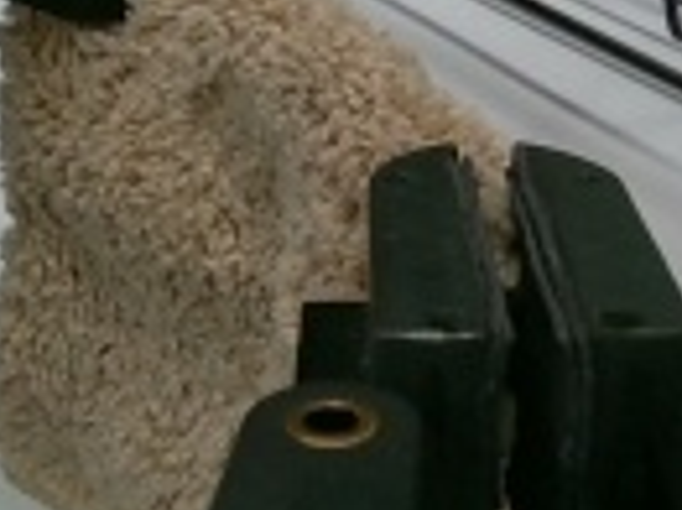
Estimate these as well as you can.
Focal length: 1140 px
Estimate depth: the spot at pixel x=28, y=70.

about 6.9 inches

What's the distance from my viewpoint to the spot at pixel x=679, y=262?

about 11.0 inches

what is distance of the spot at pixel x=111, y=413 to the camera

about 7.3 inches

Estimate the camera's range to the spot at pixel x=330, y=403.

about 2.8 inches

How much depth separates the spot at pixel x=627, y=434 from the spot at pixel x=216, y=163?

about 3.4 inches

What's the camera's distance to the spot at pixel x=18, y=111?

about 7.1 inches

